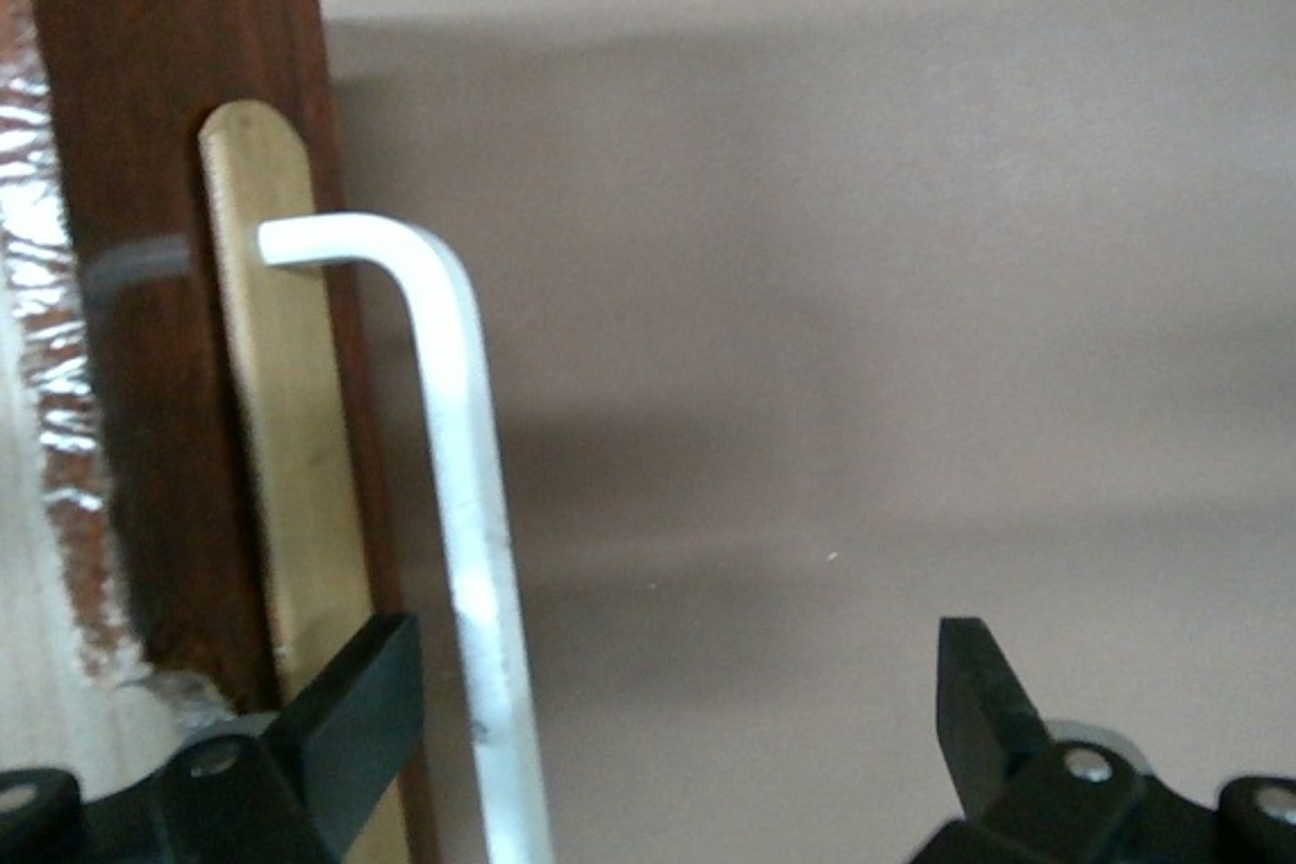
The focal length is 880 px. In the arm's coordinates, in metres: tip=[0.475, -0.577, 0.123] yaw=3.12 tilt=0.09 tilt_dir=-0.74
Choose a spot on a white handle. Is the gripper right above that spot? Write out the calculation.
White handle: pixel (433, 278)
Spot straight below the gripper: (731, 509)
Error right in the picture ≈ -0.033 m
Error up in the picture ≈ 0.072 m
Picture right, in the arm's axes = (cos(yaw), sin(yaw)) = (cos(3.12), sin(3.12)) = (-1.000, 0.022)
Picture up, in the arm's axes = (-sin(yaw), cos(yaw)) = (-0.022, -1.000)
Move = error right × picture right + error up × picture up = -0.033 × (-1.000, 0.022) + 0.072 × (-0.022, -1.000) = (0.031, -0.073) m
Target = tip + move = (0.475, -0.577) + (0.031, -0.073) = (0.506, -0.650) m
Length of the move = √(0.031² + (-0.073)²) = 0.079 m
Lined up (within 0.02 m)? 0.079 ≥ 0.02, so no
